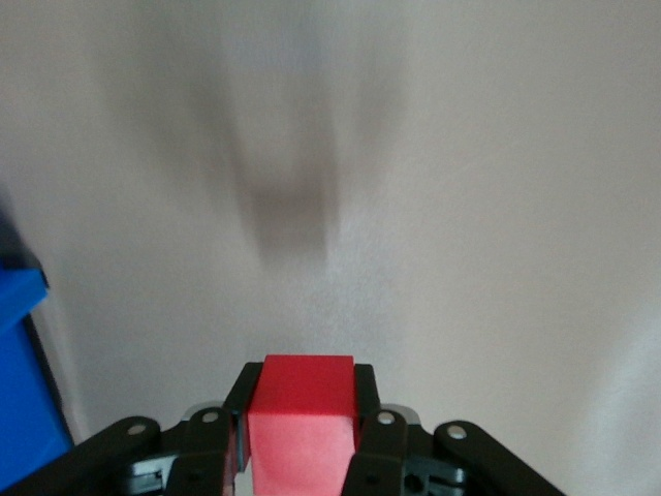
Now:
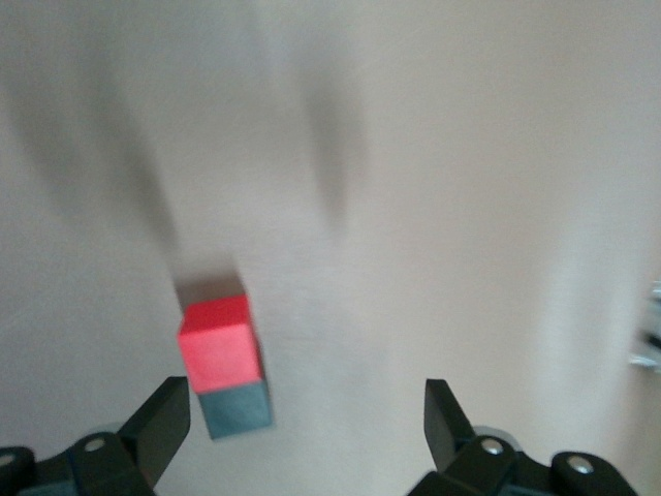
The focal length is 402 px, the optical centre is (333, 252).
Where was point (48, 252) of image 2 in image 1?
[162, 305]
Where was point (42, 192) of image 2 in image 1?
[165, 261]
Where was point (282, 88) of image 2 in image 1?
[372, 194]
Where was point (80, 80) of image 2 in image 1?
[207, 179]
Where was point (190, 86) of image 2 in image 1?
[295, 190]
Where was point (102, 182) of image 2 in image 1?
[212, 257]
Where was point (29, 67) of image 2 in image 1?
[170, 168]
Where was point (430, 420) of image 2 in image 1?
on the gripper
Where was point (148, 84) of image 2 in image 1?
[260, 186]
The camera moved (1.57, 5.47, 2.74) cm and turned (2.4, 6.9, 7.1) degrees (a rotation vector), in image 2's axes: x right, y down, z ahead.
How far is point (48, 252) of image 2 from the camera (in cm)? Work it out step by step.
Same point in image 1: (162, 305)
Lens distortion: small
With the camera's turn undone = (162, 305) rotated by (-2.4, -6.9, -7.1) degrees = (110, 351)
Disparity in y = 351 - 252 = 99 px
Pixels from centre = 351 - 252 = 99 px
Depth = (focal length * move down - pixels from centre * move ahead) / disparity = (402 * 5.47 - 99 * 2.74) / 99 = (2198.94 - 271.26) / 99 = 1927.68 / 99 = 19.5 cm
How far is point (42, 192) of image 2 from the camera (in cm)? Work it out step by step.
Same point in image 1: (165, 261)
Lens distortion: small
With the camera's turn undone = (165, 261) rotated by (-2.4, -6.9, -7.1) degrees = (108, 304)
Disparity in y = 304 - 192 = 112 px
Pixels from centre = 304 - 252 = 52 px
Depth = (focal length * move down - pixels from centre * move ahead) / disparity = (402 * 5.47 - 52 * 2.74) / 112 = (2198.94 - 142.48) / 112 = 2056.46 / 112 = 18.4 cm
